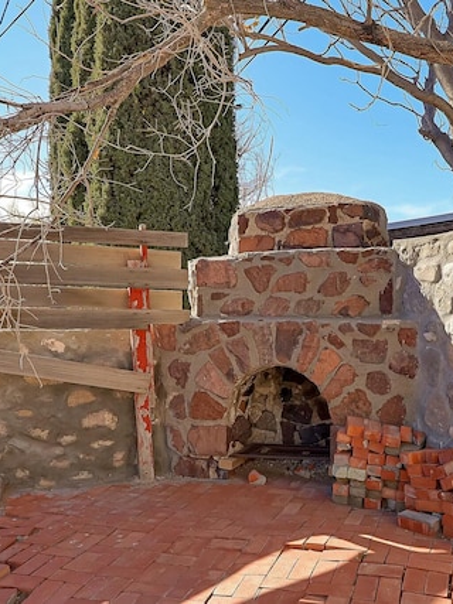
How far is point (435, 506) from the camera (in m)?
3.086
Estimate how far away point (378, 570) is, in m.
2.545
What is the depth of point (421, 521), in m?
3.025
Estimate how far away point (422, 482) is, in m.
3.167
